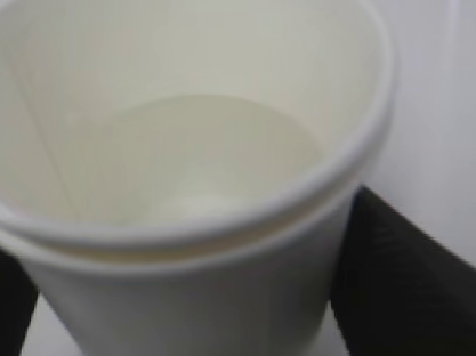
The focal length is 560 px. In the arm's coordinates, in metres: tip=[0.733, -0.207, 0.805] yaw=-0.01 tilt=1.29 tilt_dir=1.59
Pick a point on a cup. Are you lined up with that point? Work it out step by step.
Cup: pixel (164, 137)
Spot straight below the gripper: (197, 317)
Offset right in the picture ≈ -0.003 m
Offset up in the picture ≈ 0.021 m
Picture right, in the arm's axes = (cos(yaw), sin(yaw)) = (cos(-0.01), sin(-0.01)) = (1.000, -0.010)
Picture up, in the arm's axes = (-sin(yaw), cos(yaw)) = (0.010, 1.000)
Move = offset right × picture right + offset up × picture up = -0.003 × (1.000, -0.010) + 0.021 × (0.010, 1.000) = (-0.003, 0.021) m
New position = tip + move = (0.733, -0.207) + (-0.003, 0.021) = (0.730, -0.186) m
Distance to move = √((-0.003)² + 0.021²) = 0.021 m
Lined up (within 0.02 m)? 0.021 ≥ 0.02, so no
